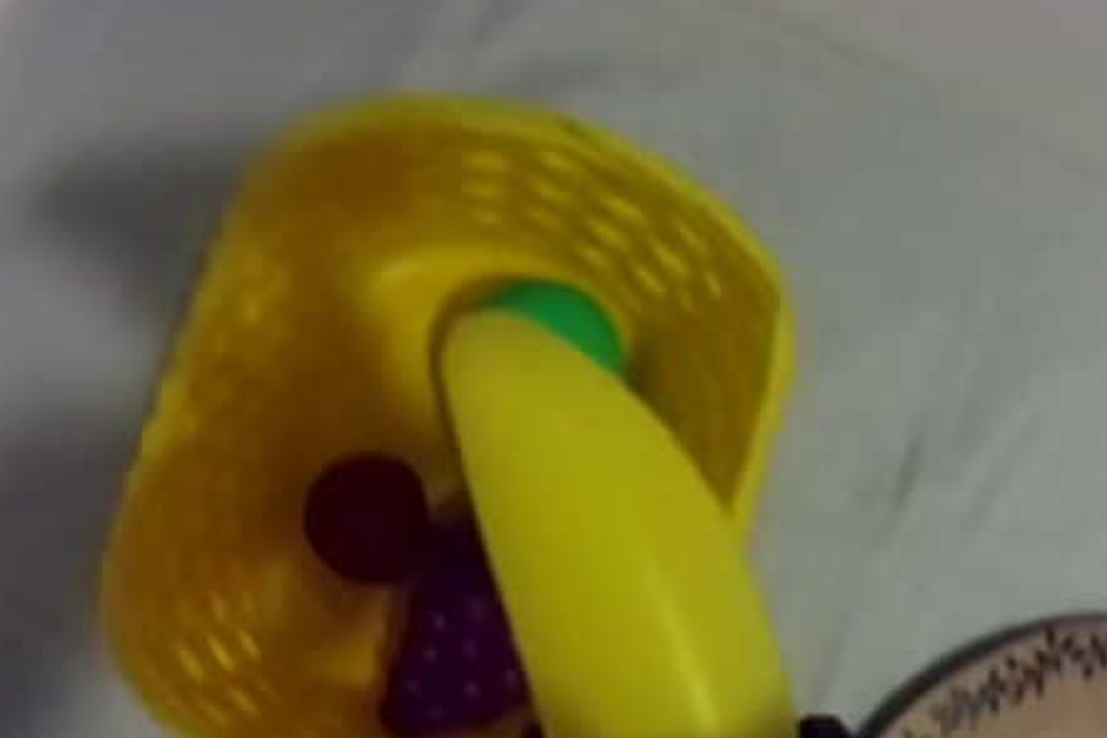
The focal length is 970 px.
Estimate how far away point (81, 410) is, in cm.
38.1
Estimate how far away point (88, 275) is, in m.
0.386
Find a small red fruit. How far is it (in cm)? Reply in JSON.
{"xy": [360, 512], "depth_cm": 36.1}
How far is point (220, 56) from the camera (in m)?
0.407
